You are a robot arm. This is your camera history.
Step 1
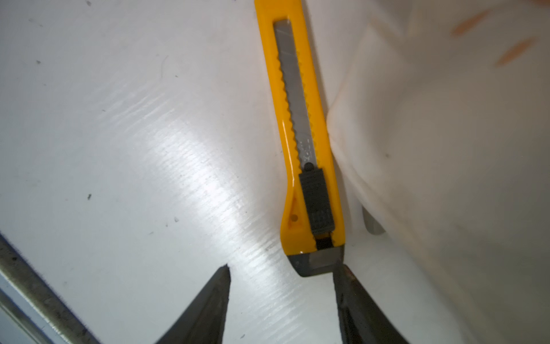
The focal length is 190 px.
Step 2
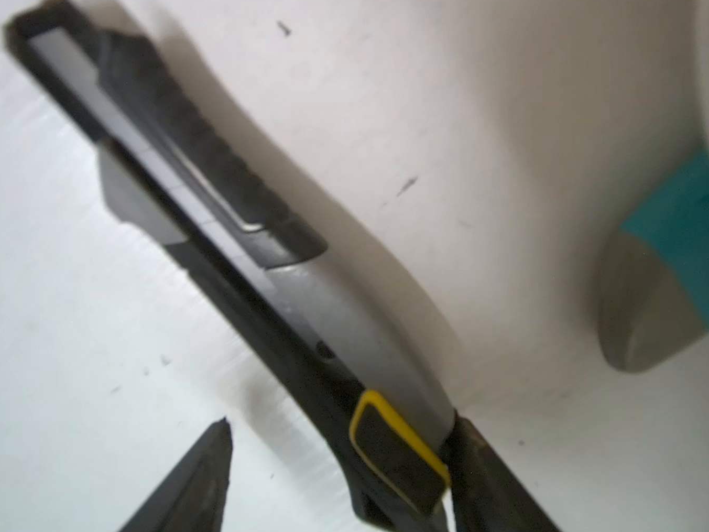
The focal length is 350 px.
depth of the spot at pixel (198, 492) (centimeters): 8
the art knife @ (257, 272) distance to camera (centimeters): 8
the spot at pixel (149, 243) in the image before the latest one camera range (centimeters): 12
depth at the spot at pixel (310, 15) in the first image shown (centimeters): 11
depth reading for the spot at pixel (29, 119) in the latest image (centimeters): 7
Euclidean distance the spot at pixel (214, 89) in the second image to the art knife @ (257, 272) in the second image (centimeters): 4
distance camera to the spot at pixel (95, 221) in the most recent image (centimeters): 8
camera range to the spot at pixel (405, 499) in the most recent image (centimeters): 9
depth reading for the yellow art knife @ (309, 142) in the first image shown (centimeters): 11
